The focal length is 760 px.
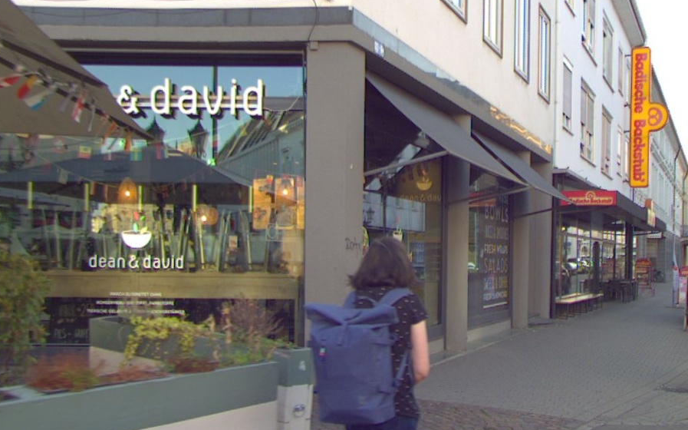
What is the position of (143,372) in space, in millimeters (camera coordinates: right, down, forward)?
(-1346, 1018, 5166)

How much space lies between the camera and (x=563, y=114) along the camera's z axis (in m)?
19.9

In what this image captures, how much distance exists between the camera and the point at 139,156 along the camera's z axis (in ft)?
42.1

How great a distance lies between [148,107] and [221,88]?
924mm

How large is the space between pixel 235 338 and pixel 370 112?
590cm

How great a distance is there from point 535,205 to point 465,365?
8.99 meters

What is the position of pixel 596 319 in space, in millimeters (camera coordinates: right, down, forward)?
(6192, 2454, 18201)

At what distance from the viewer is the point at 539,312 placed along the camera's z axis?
18.2 m

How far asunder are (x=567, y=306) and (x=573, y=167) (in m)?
4.50

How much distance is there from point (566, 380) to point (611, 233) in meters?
20.9

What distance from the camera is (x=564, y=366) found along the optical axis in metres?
10.5

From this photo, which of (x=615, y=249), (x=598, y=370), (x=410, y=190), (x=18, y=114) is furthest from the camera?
(x=615, y=249)

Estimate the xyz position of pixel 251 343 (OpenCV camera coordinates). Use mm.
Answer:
(-479, 654, 4009)

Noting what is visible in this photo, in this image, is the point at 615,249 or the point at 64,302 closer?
the point at 64,302

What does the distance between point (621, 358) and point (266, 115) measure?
6662 mm

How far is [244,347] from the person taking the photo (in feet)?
14.9

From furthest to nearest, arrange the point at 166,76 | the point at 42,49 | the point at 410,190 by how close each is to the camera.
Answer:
the point at 410,190 → the point at 166,76 → the point at 42,49

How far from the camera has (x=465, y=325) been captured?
12599mm

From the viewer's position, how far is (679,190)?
67.5 meters

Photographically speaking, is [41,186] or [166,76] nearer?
[166,76]

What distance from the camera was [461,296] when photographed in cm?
1261

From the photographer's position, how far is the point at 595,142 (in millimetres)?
25152
